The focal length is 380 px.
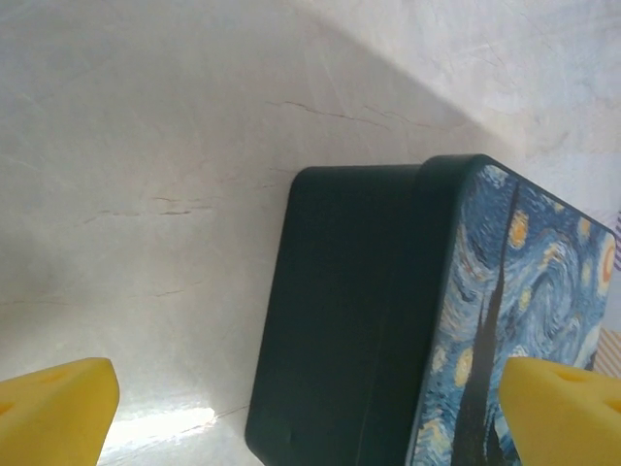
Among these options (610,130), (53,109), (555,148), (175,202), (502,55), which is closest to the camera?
(53,109)

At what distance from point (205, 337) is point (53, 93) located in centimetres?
9.0

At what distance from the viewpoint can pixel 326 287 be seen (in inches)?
5.03

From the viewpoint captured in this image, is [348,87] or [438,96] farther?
[438,96]

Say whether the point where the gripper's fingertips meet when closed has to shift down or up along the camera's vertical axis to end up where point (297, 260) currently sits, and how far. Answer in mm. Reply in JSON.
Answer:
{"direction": "up", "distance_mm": 25}

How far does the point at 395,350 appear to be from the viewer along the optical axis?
0.333 ft

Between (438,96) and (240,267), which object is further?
(438,96)

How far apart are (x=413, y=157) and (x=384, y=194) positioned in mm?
102

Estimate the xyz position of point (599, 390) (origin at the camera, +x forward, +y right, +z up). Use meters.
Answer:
(0.072, 0.056, -0.030)

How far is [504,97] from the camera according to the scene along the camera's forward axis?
265 millimetres

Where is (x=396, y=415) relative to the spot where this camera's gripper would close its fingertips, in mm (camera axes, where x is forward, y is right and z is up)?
(5, 23, -11)

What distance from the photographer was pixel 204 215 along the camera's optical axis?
0.13m

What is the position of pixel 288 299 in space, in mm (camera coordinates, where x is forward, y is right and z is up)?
(144, -6, -25)

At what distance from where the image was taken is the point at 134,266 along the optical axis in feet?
0.40

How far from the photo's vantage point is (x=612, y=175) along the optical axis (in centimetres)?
47.0

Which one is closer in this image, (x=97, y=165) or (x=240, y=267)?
(x=97, y=165)

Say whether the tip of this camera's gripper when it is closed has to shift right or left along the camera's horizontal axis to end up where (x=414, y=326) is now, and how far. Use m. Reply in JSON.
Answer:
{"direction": "right", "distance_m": 0.028}

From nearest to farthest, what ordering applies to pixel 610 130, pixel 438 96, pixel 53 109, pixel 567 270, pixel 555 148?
pixel 53 109
pixel 567 270
pixel 438 96
pixel 555 148
pixel 610 130

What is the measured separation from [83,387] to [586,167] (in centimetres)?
48.1

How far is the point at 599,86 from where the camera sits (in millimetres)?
395

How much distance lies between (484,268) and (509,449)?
8.1 cm

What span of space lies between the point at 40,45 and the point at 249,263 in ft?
0.30

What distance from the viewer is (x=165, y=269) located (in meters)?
0.13

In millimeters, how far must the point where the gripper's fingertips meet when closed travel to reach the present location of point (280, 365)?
51

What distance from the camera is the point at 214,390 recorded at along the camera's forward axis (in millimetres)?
144

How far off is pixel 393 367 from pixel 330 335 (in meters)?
0.03

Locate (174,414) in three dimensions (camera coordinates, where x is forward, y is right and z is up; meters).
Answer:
(0.135, -0.047, -0.064)
